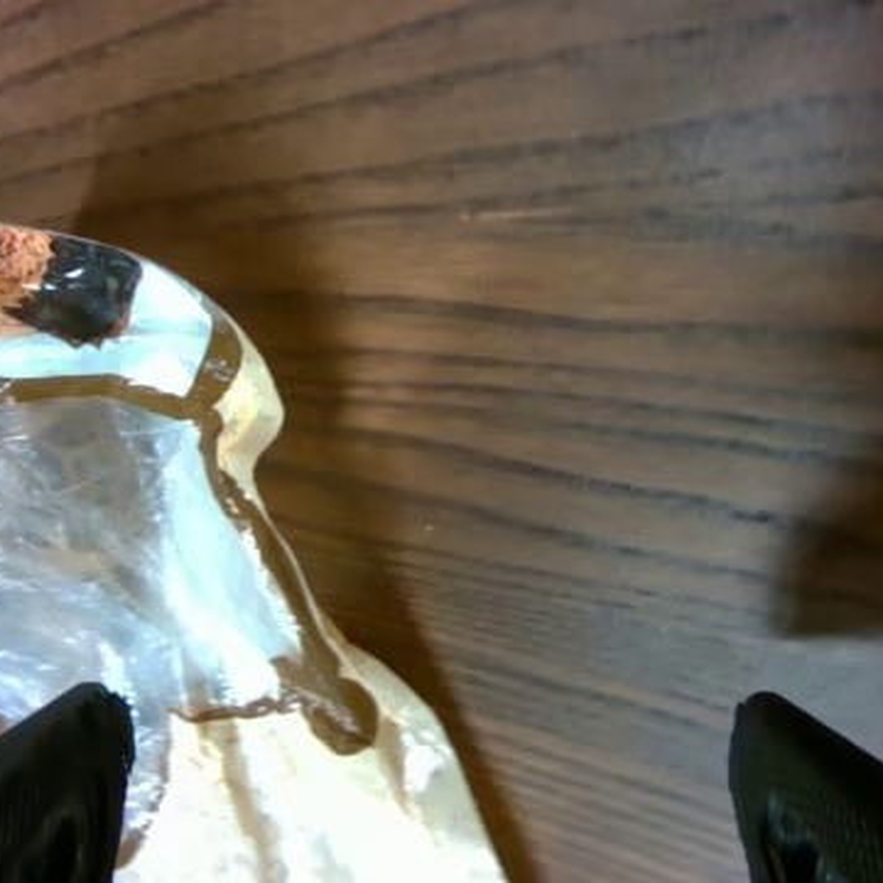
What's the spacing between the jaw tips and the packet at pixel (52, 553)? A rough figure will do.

The gap is 8 centimeters.

